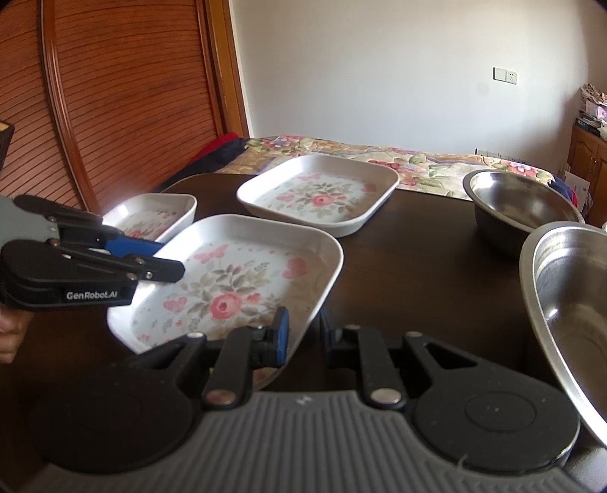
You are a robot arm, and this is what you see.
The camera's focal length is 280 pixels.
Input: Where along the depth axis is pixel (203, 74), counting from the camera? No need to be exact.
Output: About 99cm
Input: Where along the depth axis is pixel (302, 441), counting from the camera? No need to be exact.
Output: About 4cm
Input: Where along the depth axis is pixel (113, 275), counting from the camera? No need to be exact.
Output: About 13cm
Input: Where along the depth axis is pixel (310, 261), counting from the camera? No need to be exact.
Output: About 20cm
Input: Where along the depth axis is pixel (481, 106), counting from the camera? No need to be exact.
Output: About 144cm
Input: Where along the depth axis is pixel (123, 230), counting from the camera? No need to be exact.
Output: About 31cm
